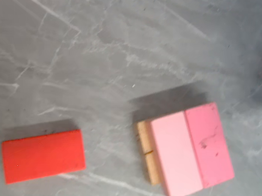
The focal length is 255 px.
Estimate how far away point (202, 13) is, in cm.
25.0
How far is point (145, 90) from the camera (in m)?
0.231
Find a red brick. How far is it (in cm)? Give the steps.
Pixel: (44, 155)
Endpoints: (2, 163), (84, 149)
Size in pixels = sqrt((84 - 2)^2 + (163 - 149)^2) = 83 px
Real size ≈ 6.0 cm
Distance = focal length * real size / size in pixels = 255 * 6.0 / 83 = 18.4 cm
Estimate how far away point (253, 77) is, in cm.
25.5
